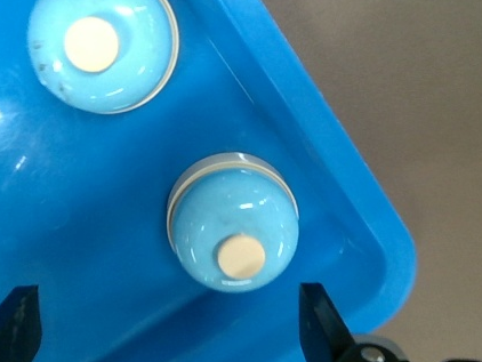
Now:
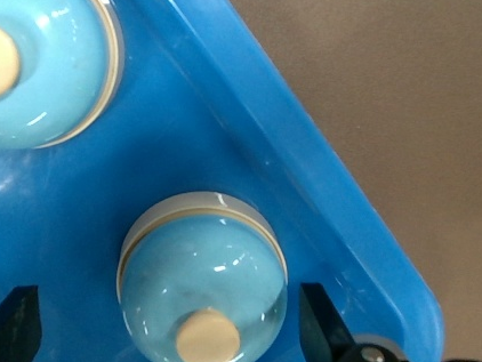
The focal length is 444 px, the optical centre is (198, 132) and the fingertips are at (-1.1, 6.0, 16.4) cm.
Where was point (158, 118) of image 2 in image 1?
[202, 94]
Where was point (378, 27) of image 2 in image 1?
[373, 29]
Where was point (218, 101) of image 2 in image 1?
[252, 82]
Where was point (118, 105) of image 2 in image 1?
[173, 83]
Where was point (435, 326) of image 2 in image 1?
[412, 265]
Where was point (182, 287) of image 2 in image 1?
[222, 218]
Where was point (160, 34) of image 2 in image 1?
[208, 30]
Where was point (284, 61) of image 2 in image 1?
[301, 53]
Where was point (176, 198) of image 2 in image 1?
[214, 156]
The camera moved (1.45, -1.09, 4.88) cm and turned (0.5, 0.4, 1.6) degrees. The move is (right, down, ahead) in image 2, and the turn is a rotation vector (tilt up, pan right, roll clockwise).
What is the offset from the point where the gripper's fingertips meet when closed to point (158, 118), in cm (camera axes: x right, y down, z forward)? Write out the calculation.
Same point in image 1: (202, 94)
Lens distortion: small
With the camera's turn undone = (202, 94) rotated by (-0.5, -0.4, -1.6) degrees = (198, 98)
Shift in x = 198 - 158 = 40 px
Pixels from centre = 198 - 198 = 0 px
Depth = (focal length * move right - pixels from centre * move ahead) / shift = (444 * 1.45 - 0 * 4.88) / 40 = (643.8 - 0) / 40 = 643.8 / 40 = 16.1 cm
Right of the camera = (x - centre x) * depth / focal length = (158 - 198) * 16.1 / 444 = -1.5 cm
Down from the camera = (y - centre y) * depth / focal length = (118 - 132) * 16.1 / 444 = -0.5 cm
From the fingertips = (right, down, depth) - fingertips = (-1.5, -0.5, 16.1) - (-1.1, 6.0, 16.4) = (-0.4, -6.5, -0.3) cm
Between the fingers? no
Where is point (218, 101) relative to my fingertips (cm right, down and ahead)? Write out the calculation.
Same point in image 1: (252, 82)
Lens distortion: small
With the camera's turn undone = (252, 82) rotated by (-0.5, -0.4, -1.6) degrees = (247, 85)
Shift in x = 247 - 218 = 29 px
Pixels from centre = 247 - 198 = 49 px
Depth = (focal length * move right - pixels from centre * move ahead) / shift = (444 * 1.45 - 49 * 4.88) / 29 = (643.8 - 239.12) / 29 = 404.68 / 29 = 14.0 cm
Right of the camera = (x - centre x) * depth / focal length = (218 - 198) * 14.0 / 444 = 0.6 cm
Down from the camera = (y - centre y) * depth / focal length = (101 - 132) * 14.0 / 444 = -1.0 cm
From the fingertips = (right, down, depth) - fingertips = (0.6, -1.0, 14.0) - (-1.1, 6.0, 16.4) = (1.7, -7.0, -2.4) cm
Between the fingers? no
